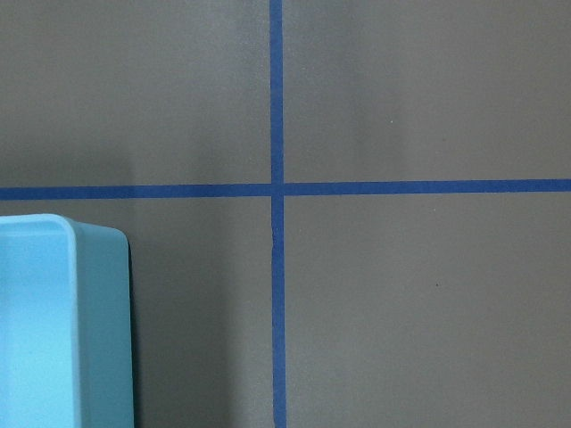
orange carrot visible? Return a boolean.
false

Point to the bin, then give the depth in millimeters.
(62, 331), 325 millimetres

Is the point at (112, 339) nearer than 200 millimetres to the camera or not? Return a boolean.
false

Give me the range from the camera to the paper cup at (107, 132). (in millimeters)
not in this picture

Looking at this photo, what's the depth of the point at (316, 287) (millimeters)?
331 millimetres

